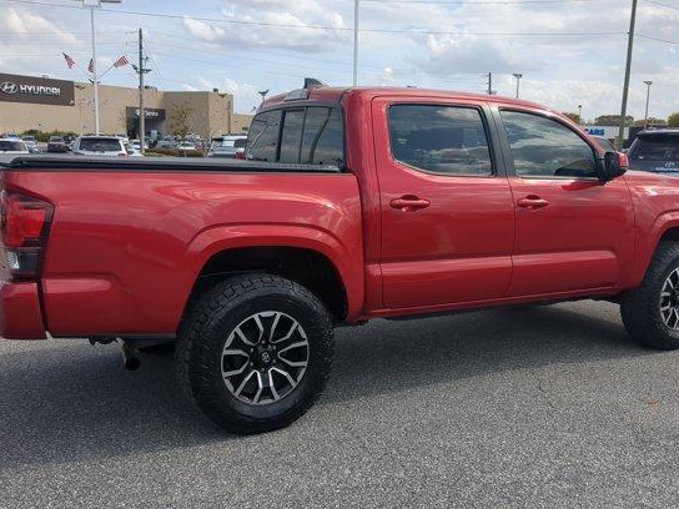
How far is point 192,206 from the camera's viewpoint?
11.4 ft

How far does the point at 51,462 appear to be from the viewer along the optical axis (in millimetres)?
3455

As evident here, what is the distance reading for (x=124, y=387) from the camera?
4.51 metres

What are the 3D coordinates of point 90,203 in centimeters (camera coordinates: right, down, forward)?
(-116, -24, 328)

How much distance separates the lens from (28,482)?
10.7ft

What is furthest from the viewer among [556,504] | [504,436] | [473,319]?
[473,319]

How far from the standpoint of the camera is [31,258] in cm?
324

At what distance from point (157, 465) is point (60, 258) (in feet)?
3.63

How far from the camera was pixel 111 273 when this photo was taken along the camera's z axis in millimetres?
3377

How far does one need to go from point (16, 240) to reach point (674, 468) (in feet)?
10.9

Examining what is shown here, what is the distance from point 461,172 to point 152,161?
6.27 feet

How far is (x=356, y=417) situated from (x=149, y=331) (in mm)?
1304

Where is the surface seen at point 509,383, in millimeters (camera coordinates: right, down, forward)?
(1132, 858, 4609)

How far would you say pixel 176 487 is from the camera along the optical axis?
10.6ft

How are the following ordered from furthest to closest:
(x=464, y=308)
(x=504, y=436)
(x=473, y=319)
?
(x=473, y=319) → (x=464, y=308) → (x=504, y=436)

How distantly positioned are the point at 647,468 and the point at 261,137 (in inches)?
135

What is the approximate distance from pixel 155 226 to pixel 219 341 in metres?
0.67

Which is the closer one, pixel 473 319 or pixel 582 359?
pixel 582 359

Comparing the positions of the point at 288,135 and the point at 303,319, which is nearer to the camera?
the point at 303,319

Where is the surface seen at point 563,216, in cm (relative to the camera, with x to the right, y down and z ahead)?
(152, -26, 470)

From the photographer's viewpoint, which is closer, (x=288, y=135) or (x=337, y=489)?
(x=337, y=489)

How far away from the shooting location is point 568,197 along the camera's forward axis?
472cm

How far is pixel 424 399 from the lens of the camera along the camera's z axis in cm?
432
